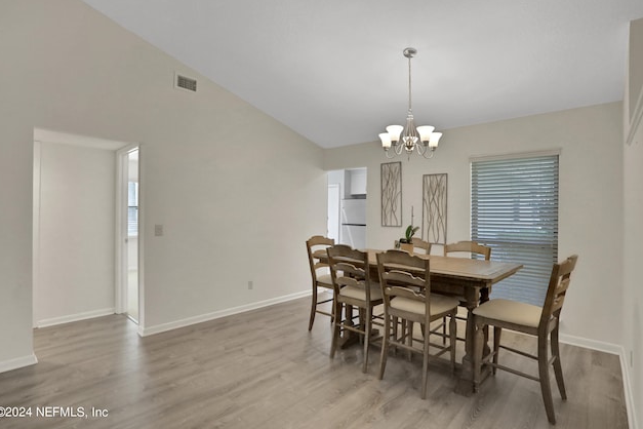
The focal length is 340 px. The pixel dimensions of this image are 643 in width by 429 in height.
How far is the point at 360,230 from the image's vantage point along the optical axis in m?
6.73

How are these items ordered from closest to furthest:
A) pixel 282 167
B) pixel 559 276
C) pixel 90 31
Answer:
pixel 559 276
pixel 90 31
pixel 282 167

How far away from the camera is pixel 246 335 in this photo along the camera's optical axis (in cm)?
371

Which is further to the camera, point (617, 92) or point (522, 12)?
point (617, 92)

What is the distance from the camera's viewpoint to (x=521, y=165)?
149 inches

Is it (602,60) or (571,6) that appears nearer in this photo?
(571,6)

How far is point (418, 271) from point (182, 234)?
2782 mm

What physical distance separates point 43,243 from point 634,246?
5.43 metres

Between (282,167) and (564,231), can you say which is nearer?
(564,231)

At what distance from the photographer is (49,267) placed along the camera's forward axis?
12.9ft

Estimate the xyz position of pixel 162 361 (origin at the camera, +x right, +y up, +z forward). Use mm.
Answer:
(-1410, -1306, 3047)

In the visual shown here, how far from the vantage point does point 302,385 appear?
104 inches

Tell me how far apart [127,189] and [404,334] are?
375 centimetres

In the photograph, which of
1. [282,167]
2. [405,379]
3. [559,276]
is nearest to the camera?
[559,276]

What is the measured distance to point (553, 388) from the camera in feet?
8.50

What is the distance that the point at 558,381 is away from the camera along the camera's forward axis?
2.43 metres

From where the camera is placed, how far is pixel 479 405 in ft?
7.72

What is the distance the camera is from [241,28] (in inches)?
124

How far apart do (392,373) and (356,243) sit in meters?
4.06

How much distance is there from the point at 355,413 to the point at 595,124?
3436 millimetres

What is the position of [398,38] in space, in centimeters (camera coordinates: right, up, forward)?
(64, 147, 286)

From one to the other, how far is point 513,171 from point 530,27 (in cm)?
171

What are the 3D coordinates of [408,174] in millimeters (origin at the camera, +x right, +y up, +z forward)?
(1202, 544, 4707)
